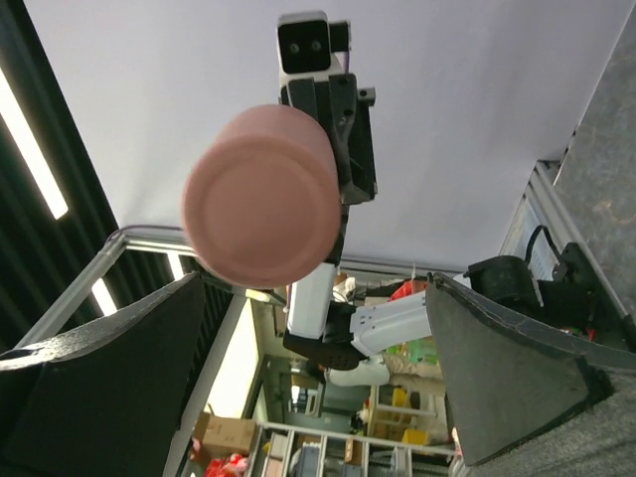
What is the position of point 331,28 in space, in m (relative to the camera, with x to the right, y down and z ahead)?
(0.011, -0.170, 0.310)

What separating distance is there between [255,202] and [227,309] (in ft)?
15.725

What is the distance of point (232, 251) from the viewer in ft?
0.503

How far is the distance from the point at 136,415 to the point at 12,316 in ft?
8.217

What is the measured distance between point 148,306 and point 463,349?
8.9 centimetres

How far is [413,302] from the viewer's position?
1.737ft

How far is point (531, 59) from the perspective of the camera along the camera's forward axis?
60.1 centimetres

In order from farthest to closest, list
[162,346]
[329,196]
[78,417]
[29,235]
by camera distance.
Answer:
[29,235] > [329,196] > [162,346] > [78,417]

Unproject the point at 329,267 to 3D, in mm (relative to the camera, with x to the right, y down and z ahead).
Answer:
(14, 34, 478)

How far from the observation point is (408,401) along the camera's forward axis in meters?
4.353

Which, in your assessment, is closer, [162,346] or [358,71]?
[162,346]

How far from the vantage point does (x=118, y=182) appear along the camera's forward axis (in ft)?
2.887

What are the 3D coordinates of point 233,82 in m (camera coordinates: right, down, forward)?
(-0.152, -0.280, 0.691)

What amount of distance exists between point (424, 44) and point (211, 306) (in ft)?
13.583

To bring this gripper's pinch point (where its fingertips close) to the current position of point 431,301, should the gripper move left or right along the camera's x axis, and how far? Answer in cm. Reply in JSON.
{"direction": "right", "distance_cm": 4.3}

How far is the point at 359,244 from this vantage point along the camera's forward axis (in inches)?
35.50

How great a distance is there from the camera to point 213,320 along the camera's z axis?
448.0 centimetres

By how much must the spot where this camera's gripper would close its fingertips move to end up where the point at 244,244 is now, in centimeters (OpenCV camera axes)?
(-2.7, -1.5, 0.3)

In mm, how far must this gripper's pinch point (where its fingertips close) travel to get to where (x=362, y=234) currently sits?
739

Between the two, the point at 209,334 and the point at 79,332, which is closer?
the point at 79,332

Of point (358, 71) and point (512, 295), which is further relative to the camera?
point (358, 71)

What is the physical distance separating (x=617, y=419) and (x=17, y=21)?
8.243ft

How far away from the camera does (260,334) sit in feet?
15.629

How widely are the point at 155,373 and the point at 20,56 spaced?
2.398 metres

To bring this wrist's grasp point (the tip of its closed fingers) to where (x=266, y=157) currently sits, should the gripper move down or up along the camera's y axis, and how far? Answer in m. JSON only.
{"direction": "up", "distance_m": 0.046}

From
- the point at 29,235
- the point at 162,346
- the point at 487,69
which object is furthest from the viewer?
the point at 29,235

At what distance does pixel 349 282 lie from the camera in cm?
99.9
